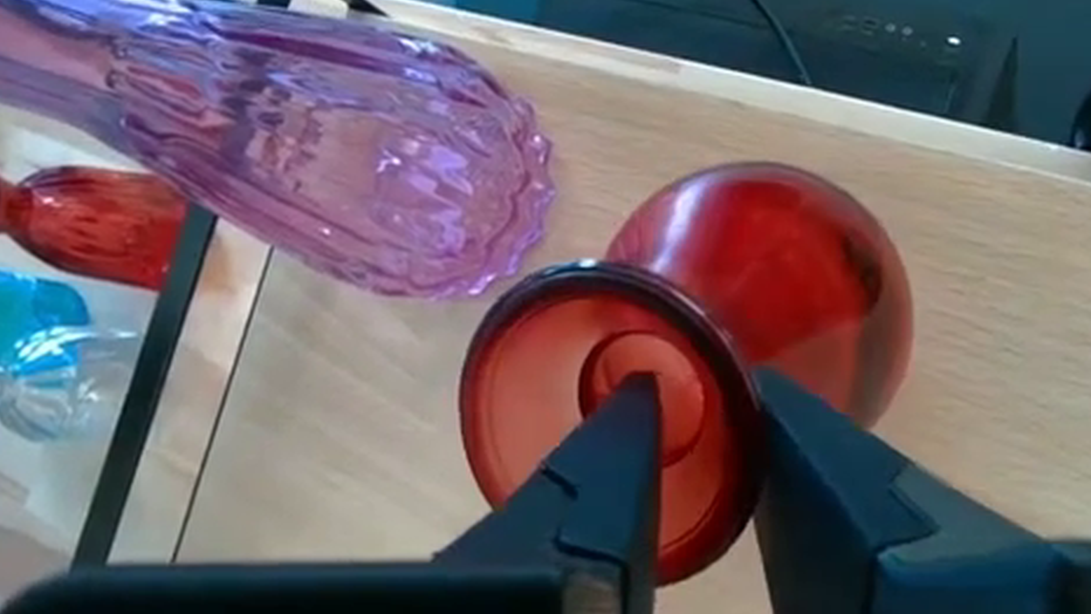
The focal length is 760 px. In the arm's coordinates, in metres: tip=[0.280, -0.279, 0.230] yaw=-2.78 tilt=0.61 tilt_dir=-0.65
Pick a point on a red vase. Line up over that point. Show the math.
Red vase: pixel (92, 216)
Spot straight below the gripper: (705, 400)
Gap right in the picture ≈ -0.374 m
Gap up in the picture ≈ 0.088 m
Picture right, in the arm's axes = (cos(yaw), sin(yaw)) = (cos(-2.78), sin(-2.78)) = (-0.935, -0.354)
Picture up, in the arm's axes = (-sin(yaw), cos(yaw)) = (0.354, -0.935)
Move = gap right × picture right + gap up × picture up = -0.374 × (-0.935, -0.354) + 0.088 × (0.354, -0.935) = (0.381, 0.050) m
Goal = tip + move = (0.280, -0.279) + (0.381, 0.050) = (0.661, -0.229) m
Distance to move = √(0.381² + 0.050²) = 0.384 m
Lined up to begin with (within 0.02 m)? 0.384 ≥ 0.02, so no
